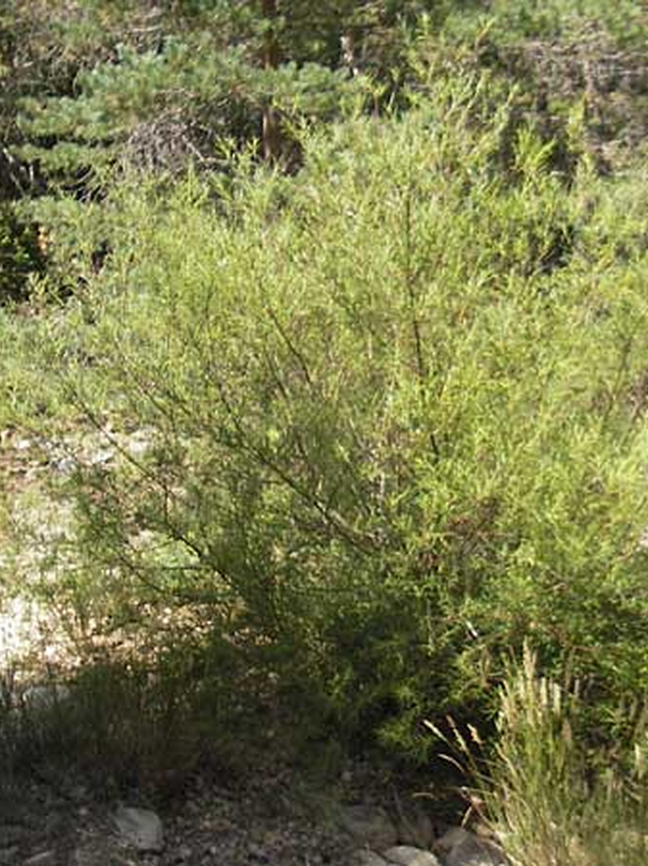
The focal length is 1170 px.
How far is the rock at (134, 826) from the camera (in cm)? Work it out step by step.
Endpoints: (114, 829), (163, 829)
True span ~ 15.7 cm
Span in pixels = 163 - 114 = 49 px
Depth = focal length * true span / span in pixels = 1170 * 15.7 / 49 = 374.9 cm
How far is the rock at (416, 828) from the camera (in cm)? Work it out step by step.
Endpoints: (416, 804), (416, 846)
True span ~ 15.5 cm
Span in pixels = 846 - 804 = 42 px
Depth = focal length * true span / span in pixels = 1170 * 15.5 / 42 = 431.8 cm
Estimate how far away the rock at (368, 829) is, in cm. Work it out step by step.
Endpoints: (339, 817), (398, 834)
True span ~ 21.7 cm
Span in pixels = sqrt((398 - 339)**2 + (834 - 817)**2) = 61 px
Depth = focal length * true span / span in pixels = 1170 * 21.7 / 61 = 416.2 cm
